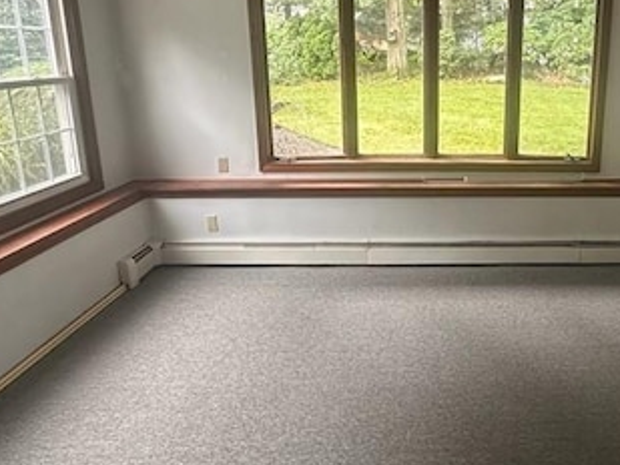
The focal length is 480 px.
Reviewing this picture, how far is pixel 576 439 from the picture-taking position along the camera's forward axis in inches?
74.4

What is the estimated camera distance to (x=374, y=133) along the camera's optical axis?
3615mm

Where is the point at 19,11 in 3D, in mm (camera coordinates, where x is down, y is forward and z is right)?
(-1245, 2999, -1508)

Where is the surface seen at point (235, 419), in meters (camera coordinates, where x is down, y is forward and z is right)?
(0.77, 2.36, -0.26)

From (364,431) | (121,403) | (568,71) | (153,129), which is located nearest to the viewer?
(364,431)

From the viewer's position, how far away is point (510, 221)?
3.29 metres

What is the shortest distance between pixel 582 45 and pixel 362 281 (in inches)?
91.0

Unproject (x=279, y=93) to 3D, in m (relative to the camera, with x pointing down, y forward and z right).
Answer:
(-1.05, 3.66, -0.18)

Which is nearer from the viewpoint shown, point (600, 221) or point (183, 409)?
point (183, 409)

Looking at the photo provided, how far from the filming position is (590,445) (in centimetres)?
185

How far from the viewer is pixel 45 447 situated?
7.87 feet

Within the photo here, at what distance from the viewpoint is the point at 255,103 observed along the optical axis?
3.63 meters

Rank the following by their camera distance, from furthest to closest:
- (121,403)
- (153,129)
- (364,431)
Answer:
(153,129) > (121,403) > (364,431)

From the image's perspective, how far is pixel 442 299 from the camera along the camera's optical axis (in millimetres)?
3065

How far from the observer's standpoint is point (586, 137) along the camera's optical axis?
3.16 metres

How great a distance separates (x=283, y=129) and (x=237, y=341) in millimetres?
1608

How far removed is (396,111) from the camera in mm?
3499

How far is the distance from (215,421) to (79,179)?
1.93m

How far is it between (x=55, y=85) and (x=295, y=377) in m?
2.24

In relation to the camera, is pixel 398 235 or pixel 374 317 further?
pixel 398 235

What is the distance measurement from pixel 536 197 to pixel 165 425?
2521 millimetres

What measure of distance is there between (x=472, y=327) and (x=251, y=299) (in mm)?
1411

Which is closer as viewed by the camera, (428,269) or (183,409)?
(183,409)
